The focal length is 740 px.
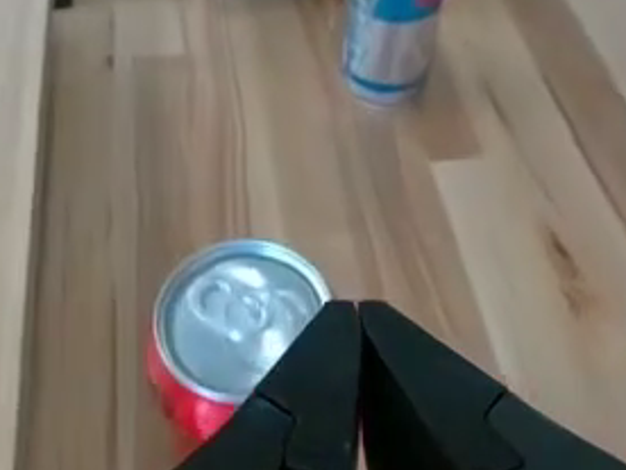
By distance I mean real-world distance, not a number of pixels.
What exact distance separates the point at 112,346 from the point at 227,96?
0.176 meters

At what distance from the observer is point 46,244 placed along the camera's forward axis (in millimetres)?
386

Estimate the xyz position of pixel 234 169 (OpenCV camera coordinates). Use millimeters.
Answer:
(-45, -38, 417)

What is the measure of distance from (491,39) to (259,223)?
21.0 centimetres

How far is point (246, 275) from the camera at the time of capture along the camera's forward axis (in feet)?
0.742

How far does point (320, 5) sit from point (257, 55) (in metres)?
0.066

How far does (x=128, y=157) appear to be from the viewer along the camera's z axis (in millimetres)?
422

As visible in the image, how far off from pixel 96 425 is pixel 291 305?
15.6 centimetres

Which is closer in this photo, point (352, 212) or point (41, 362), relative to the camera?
point (41, 362)

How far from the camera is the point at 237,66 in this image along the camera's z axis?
46.7 cm

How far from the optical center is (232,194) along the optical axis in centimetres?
40.7

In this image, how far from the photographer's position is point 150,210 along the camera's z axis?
15.76 inches

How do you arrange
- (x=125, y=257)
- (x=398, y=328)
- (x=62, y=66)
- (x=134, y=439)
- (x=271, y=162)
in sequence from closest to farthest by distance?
(x=398, y=328)
(x=134, y=439)
(x=125, y=257)
(x=271, y=162)
(x=62, y=66)

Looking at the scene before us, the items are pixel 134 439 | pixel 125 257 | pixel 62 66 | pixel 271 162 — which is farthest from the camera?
pixel 62 66

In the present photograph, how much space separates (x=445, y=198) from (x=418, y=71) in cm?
8.0

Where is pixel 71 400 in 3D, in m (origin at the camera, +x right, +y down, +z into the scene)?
(-0.111, 0.076, 0.336)

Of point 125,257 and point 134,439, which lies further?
point 125,257

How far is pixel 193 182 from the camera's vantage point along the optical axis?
41.1 cm

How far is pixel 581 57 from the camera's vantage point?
0.475 meters

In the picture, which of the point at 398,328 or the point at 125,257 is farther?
the point at 125,257

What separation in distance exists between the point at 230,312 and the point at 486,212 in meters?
0.220

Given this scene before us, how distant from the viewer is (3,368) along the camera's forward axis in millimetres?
295

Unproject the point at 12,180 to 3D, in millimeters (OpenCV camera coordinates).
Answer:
(-147, -27, 353)
